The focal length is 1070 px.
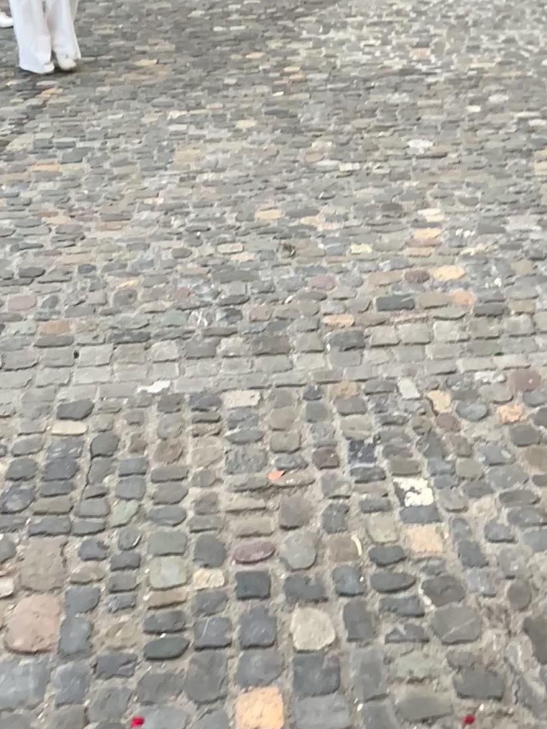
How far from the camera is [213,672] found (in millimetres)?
2030

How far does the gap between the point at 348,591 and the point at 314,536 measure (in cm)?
21

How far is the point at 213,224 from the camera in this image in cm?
411

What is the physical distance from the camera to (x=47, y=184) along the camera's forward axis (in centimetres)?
455

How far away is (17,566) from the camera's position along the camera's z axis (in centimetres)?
236

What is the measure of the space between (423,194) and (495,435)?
175cm

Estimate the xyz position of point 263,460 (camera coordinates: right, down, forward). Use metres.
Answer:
(-0.03, 0.24, 2.69)

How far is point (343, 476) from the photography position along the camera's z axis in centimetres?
261

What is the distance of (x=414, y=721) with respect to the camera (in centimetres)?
189

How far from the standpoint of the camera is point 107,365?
3184mm

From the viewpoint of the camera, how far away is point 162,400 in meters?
2.98

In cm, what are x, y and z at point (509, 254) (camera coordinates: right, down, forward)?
(83, -38, 373)

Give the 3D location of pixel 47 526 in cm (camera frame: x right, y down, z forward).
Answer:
(-53, 38, 249)

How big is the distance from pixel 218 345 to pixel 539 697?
1.64 m

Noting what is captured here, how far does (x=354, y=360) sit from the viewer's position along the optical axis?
10.3 feet
